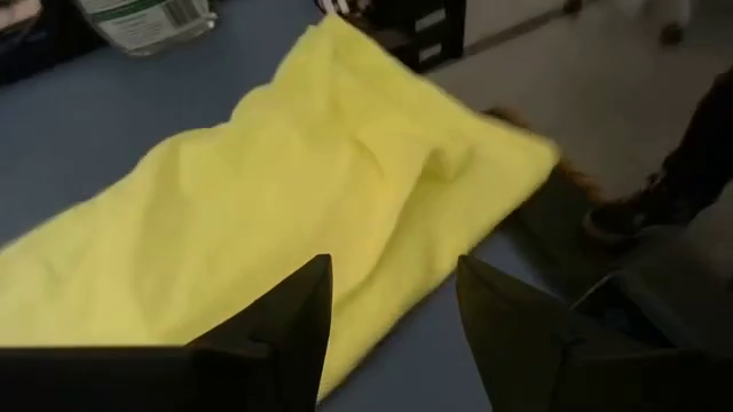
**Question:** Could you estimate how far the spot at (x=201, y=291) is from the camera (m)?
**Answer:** About 0.199m.

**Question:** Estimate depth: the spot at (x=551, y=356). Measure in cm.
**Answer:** About 6.3cm.

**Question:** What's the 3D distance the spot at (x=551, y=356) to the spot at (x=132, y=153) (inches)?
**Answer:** Looks like 12.2in.

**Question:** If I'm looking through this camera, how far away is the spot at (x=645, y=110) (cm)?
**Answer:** Roughly 110.3cm from the viewpoint.

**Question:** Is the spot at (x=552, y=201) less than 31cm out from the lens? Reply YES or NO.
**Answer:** YES

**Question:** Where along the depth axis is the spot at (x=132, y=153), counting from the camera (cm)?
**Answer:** It's roughly 28.0cm from the lens.

